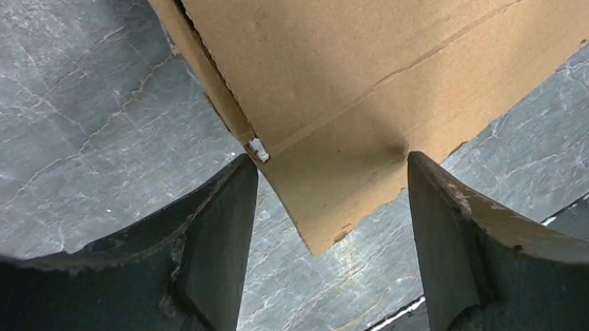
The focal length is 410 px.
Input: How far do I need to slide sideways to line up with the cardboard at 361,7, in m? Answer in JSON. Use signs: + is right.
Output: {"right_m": 0.011}
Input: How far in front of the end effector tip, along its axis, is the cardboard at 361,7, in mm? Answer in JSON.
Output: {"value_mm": 20}
